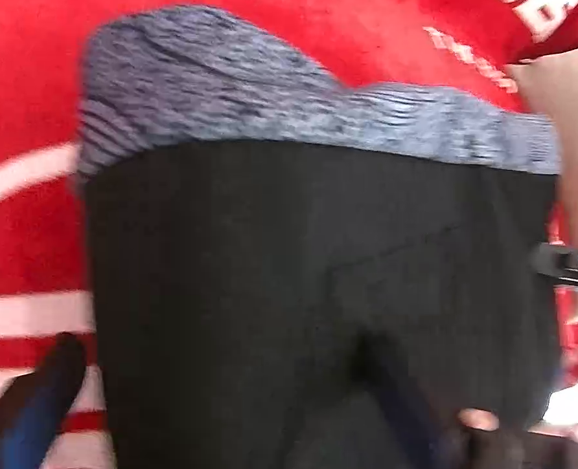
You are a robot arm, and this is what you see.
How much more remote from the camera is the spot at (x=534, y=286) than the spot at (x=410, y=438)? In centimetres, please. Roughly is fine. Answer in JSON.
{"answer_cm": 11}

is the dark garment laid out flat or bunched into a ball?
It's laid out mostly flat.

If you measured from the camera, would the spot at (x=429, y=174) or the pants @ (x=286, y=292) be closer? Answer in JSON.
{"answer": "pants @ (x=286, y=292)"}

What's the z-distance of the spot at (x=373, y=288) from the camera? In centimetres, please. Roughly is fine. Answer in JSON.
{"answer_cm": 13}

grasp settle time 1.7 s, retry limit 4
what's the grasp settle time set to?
The grasp settle time is 1.7 s.

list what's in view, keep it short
Black garment with a blue-grey band, red and white fabric, dark gripper tips.

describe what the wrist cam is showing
A blurry close-up of a black garment with a blue-grey patterned band along its top, lying on red and white fabric, with dark gripper tips at the lower edge.

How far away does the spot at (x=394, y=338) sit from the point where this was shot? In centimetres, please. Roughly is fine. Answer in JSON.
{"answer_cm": 12}

